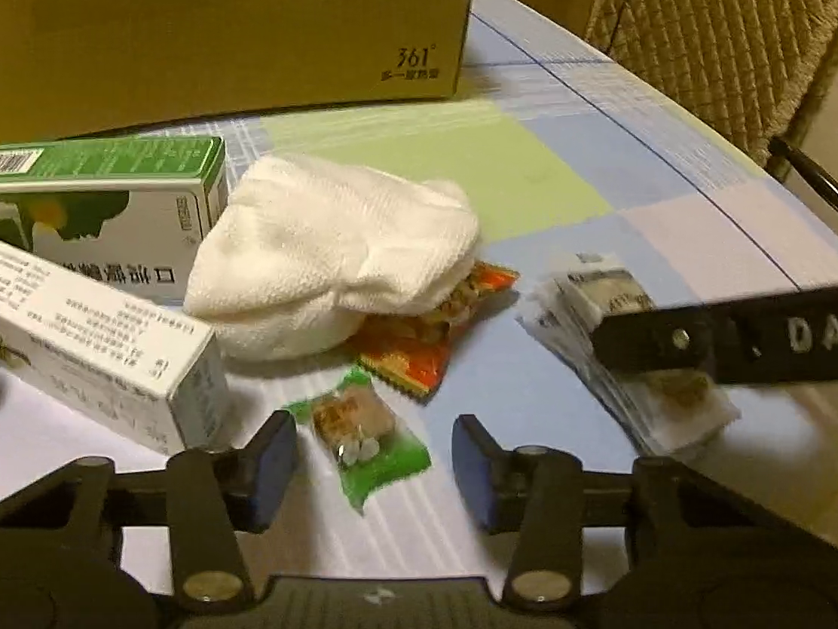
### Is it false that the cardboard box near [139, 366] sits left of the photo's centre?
no

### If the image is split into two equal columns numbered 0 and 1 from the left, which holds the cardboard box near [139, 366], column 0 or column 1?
column 0

